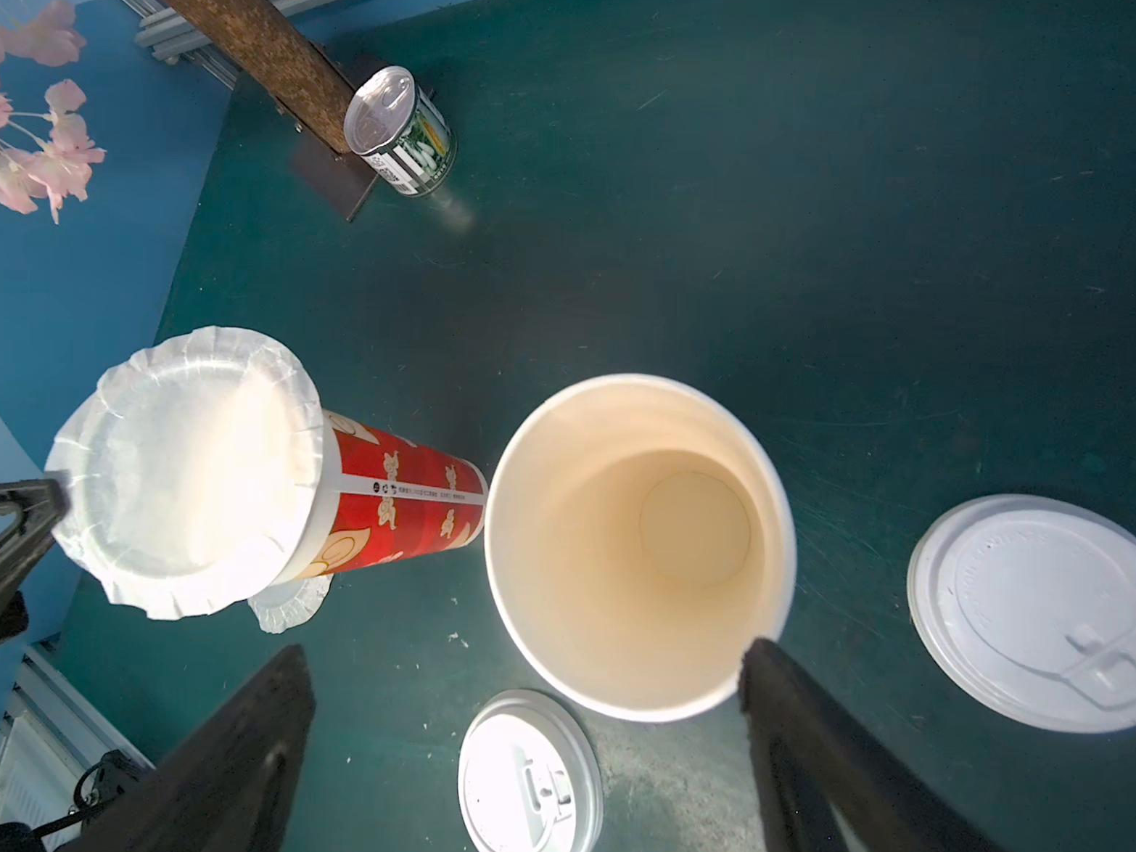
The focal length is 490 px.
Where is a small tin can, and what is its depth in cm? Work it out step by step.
Position in the image: (395, 125)
Endpoints: (373, 166), (429, 101)
Span in pixels = √((429 − 373)² + (166 − 101)²) = 86 px
Real span ≈ 6.8 cm
Depth = focal length × real span ÷ span in pixels = 490 × 6.8 ÷ 86 = 38.7 cm
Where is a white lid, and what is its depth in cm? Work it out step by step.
Position in the image: (526, 769)
Endpoints: (458, 776), (599, 776)
Span in pixels = 599 − 458 = 141 px
Real span ≈ 8.7 cm
Depth = focal length × real span ÷ span in pixels = 490 × 8.7 ÷ 141 = 30.2 cm
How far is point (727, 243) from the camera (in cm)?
31.7
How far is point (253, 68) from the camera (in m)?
0.40
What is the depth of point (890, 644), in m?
0.24
